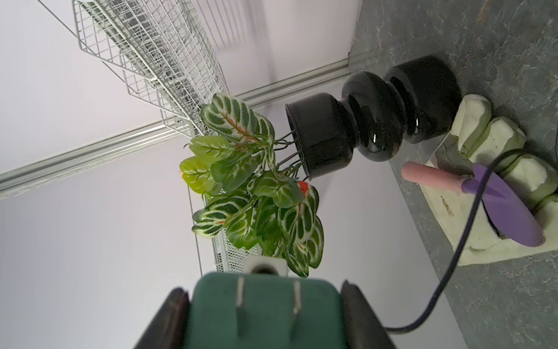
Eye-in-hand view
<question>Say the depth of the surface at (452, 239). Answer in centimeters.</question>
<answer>approx. 49.5cm</answer>
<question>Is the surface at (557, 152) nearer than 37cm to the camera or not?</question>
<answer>yes</answer>
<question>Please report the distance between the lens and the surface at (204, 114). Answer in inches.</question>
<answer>approx. 13.3in</answer>
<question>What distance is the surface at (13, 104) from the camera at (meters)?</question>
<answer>approx. 0.563m</answer>
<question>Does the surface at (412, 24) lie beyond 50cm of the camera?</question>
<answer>no</answer>
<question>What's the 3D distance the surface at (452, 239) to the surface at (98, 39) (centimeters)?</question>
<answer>approx. 59.1cm</answer>
